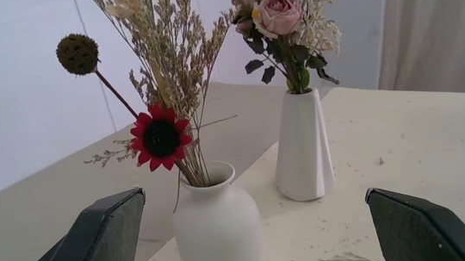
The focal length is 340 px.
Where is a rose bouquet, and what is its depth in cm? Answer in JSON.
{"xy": [282, 22], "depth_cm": 33.1}
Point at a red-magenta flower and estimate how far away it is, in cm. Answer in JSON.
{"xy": [161, 139], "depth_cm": 23.6}
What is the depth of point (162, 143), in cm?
23.6
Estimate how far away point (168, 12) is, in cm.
20.9
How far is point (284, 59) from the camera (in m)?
0.378
